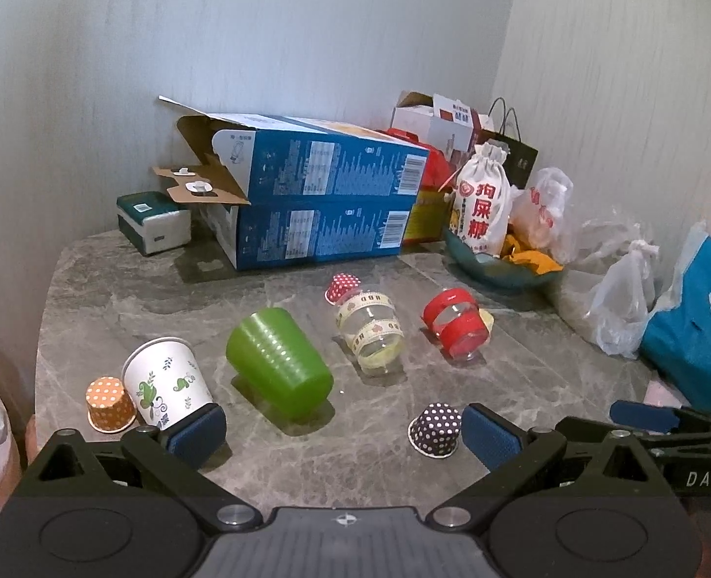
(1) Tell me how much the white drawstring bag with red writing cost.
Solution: Can't tell from the photo.
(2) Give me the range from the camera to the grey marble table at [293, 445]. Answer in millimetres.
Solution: Depth: 282 millimetres.
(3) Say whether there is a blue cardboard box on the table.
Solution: Yes, there is.
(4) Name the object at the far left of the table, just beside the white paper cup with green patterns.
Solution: It is an orange cupcake liner with white polka dots.
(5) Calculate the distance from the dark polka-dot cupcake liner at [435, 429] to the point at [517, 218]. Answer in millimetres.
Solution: Looks like 504 millimetres.
